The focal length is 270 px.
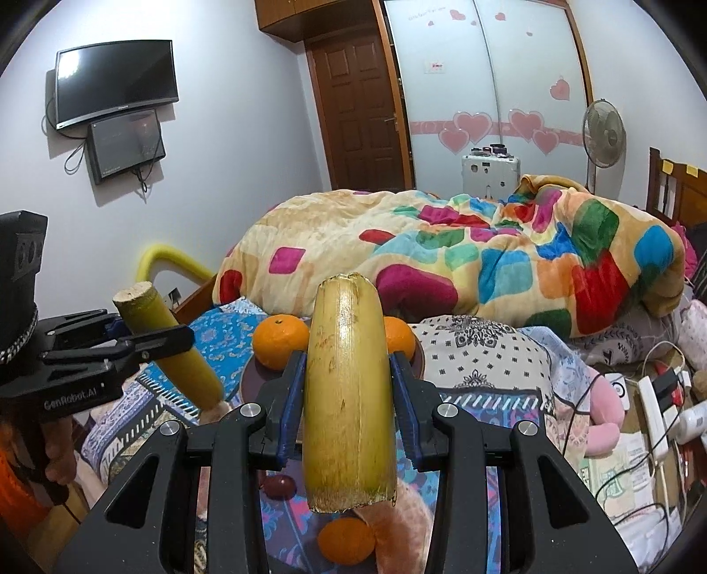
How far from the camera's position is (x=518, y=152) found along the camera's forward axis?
1463 mm

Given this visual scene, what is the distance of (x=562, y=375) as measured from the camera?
0.319 m

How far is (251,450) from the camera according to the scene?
0.063m

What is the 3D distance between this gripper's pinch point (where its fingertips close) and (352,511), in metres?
0.127

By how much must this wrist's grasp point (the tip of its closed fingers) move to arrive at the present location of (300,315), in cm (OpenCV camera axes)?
(-9.8, 1.1, 45.1)

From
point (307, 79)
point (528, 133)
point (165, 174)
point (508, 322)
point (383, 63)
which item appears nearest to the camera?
point (508, 322)

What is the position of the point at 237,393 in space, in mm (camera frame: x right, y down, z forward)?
(-126, 116, 284)

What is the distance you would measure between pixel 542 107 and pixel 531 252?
170.2 centimetres

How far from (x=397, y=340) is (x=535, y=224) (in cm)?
72.5

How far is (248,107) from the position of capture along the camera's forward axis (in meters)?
1.612

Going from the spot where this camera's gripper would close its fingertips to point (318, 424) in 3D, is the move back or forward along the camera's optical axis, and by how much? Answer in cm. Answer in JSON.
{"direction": "back", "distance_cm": 4.0}

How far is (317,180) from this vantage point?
269.1 centimetres

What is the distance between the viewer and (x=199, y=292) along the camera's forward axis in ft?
2.459

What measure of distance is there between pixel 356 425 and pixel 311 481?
1.06 inches

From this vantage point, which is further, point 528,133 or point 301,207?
point 528,133

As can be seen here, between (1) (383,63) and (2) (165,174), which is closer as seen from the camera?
(2) (165,174)

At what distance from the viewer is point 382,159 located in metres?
2.431

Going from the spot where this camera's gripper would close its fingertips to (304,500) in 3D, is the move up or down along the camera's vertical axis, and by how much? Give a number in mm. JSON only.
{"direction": "down", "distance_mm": 126}

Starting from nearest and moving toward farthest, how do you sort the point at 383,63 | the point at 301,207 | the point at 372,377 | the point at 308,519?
the point at 372,377, the point at 308,519, the point at 301,207, the point at 383,63

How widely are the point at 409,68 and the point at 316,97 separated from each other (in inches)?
46.66

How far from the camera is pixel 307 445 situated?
0.088 metres

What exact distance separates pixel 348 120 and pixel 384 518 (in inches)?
113.13

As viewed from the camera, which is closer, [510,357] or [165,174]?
[510,357]

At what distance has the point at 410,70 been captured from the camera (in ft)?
4.753

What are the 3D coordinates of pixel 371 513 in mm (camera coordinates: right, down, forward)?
(18, 152, 143)

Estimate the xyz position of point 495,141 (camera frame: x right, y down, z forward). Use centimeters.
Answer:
(105.9, -107.6, 150.6)

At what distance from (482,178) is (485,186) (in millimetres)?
55
